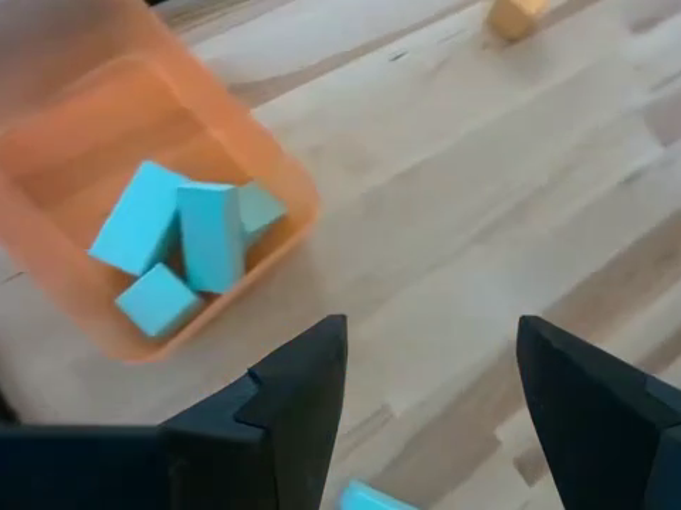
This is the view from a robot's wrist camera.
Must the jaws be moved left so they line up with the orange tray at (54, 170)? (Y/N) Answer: Y
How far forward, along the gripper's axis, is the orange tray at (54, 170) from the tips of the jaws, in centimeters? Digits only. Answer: 18.1
